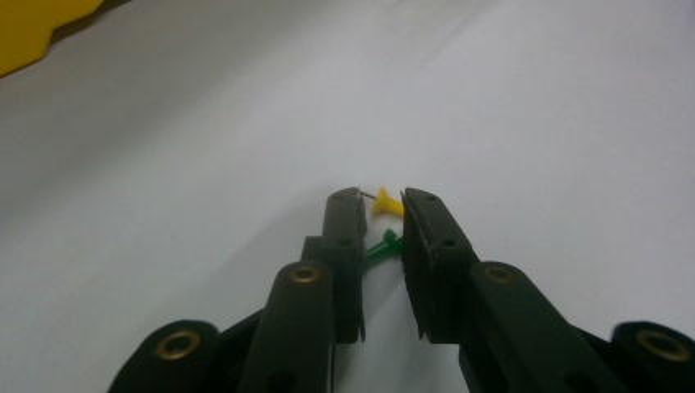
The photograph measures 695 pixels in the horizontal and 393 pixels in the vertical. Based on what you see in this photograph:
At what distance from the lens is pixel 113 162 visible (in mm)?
117

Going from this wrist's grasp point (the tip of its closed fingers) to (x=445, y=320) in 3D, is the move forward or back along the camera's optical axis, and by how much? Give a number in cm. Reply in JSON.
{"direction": "back", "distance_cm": 4.3}

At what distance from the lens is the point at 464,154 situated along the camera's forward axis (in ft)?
0.46

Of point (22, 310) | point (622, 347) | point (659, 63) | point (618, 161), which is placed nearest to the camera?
point (622, 347)

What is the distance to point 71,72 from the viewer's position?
0.13 metres

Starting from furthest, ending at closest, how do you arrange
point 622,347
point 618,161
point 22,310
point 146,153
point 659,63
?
point 659,63 → point 618,161 → point 146,153 → point 22,310 → point 622,347

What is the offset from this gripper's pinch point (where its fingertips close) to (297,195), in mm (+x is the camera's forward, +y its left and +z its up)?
(8, 26, 8)

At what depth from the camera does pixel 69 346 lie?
0.09 meters

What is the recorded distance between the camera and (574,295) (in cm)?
11.9

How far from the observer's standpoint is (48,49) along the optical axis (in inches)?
5.33

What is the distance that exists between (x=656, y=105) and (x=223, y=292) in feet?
0.70

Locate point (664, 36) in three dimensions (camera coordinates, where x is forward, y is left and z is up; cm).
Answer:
(20.2, -18.1, 9.2)

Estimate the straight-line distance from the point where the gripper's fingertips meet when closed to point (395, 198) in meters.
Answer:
0.02

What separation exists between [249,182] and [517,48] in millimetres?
149

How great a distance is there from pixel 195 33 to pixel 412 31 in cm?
9.9

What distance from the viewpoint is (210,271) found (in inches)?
4.15

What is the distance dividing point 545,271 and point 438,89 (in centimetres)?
8.5

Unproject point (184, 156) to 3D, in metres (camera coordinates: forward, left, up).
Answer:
(0.122, 0.056, 0.014)

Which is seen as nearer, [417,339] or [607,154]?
[417,339]

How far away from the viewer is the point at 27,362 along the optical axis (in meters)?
0.09

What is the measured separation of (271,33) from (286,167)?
7.1 cm

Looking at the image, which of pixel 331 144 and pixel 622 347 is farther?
pixel 331 144

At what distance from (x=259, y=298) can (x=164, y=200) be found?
45 millimetres

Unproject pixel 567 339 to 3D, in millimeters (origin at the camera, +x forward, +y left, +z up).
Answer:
(51, -32, -21)

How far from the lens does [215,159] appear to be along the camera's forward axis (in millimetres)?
123

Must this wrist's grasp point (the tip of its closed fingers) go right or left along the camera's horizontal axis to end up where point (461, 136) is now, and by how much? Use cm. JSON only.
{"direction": "right", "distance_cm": 3.7}
